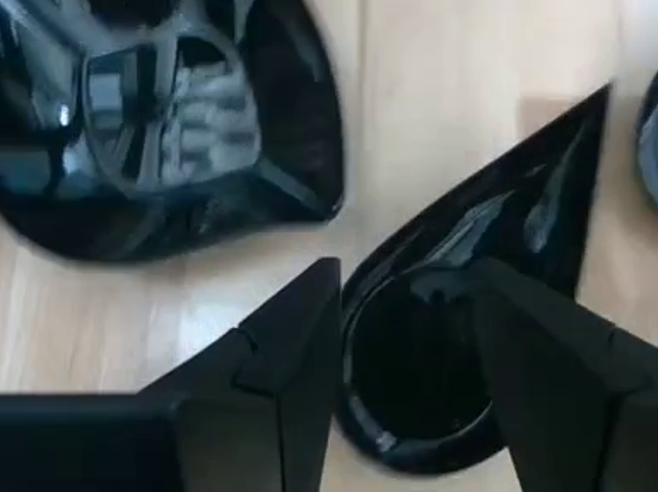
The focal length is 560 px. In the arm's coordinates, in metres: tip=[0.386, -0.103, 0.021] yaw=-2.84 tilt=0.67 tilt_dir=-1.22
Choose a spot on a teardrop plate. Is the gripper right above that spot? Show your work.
Teardrop plate: at (421, 361)
Spot straight below the gripper: (406, 299)
Gap right in the picture ≈ 0.003 m
Gap up in the picture ≈ -0.014 m
Picture right, in the arm's axes = (cos(yaw), sin(yaw)) = (cos(-2.84), sin(-2.84)) = (-0.955, -0.297)
Picture up, in the arm's axes = (-sin(yaw), cos(yaw)) = (0.297, -0.955)
Move = gap right × picture right + gap up × picture up = 0.003 × (-0.955, -0.297) + (-0.014) × (0.297, -0.955) = (-0.007, 0.012) m
Goal = tip + move = (0.386, -0.103) + (-0.007, 0.012) = (0.379, -0.091) m
Length of the move = √((-0.007)² + 0.012²) = 0.014 m
Lined up (within 0.02 m)? 0.014 < 0.02, so yes
